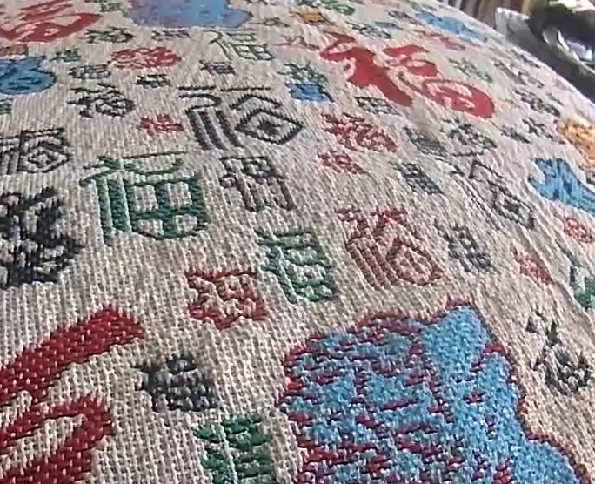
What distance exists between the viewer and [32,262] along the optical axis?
0.494 feet

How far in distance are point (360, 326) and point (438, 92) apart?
21.5 cm

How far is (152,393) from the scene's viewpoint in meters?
0.125

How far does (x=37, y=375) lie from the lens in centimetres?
12.1

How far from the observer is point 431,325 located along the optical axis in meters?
0.165

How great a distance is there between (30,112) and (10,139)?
0.022 meters

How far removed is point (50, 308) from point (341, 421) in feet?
0.279

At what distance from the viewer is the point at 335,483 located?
11.7 cm

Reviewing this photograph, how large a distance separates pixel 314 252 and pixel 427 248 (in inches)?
1.78

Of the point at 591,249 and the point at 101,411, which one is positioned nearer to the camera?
the point at 101,411

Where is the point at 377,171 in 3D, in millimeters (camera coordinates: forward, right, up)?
(227, 35, 30)

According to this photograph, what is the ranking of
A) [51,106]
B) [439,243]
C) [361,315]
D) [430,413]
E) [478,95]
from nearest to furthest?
[430,413], [361,315], [439,243], [51,106], [478,95]

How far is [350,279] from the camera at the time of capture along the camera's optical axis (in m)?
0.173

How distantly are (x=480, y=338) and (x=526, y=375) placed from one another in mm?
20

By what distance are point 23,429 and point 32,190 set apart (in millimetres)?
96

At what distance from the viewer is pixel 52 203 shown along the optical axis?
0.170 metres

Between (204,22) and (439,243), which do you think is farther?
(204,22)

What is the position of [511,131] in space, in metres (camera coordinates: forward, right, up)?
(0.305, 0.132, 0.070)

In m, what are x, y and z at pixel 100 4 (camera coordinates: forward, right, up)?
(0.360, -0.132, 0.185)

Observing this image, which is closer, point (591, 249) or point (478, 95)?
point (591, 249)

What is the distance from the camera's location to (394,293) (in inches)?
6.77

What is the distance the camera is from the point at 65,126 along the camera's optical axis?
215mm

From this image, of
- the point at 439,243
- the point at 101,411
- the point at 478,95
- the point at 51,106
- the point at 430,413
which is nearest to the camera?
the point at 101,411
